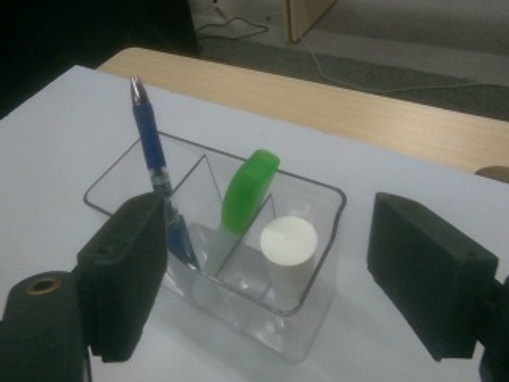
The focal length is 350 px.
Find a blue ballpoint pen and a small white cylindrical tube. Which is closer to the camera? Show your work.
Blue ballpoint pen: pixel (158, 164), depth ≈ 21.1 cm
Small white cylindrical tube: pixel (290, 239), depth ≈ 16.3 cm
Compare the depths: 16.3 < 21.1
Answer: small white cylindrical tube
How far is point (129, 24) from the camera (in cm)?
112.2
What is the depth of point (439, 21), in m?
1.664
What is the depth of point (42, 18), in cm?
83.2
